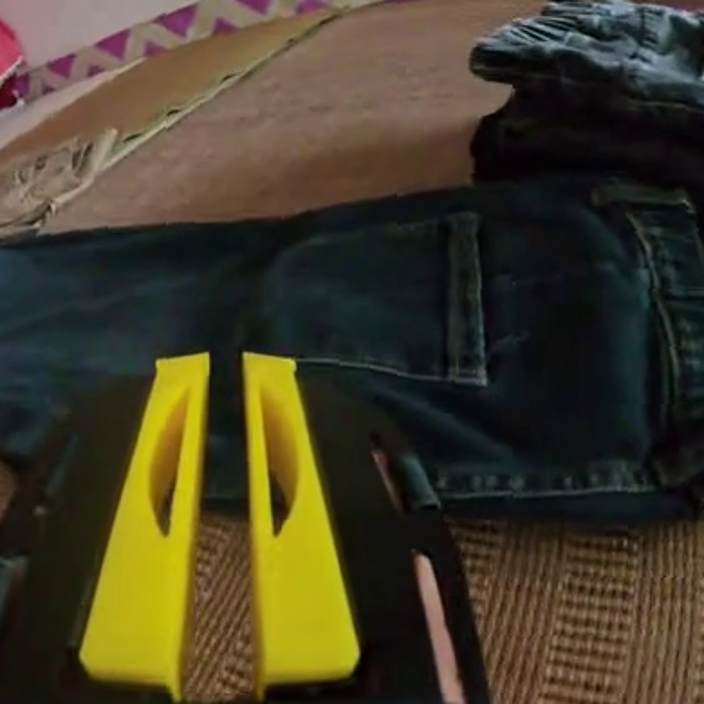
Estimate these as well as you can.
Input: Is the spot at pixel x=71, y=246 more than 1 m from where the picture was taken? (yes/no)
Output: no
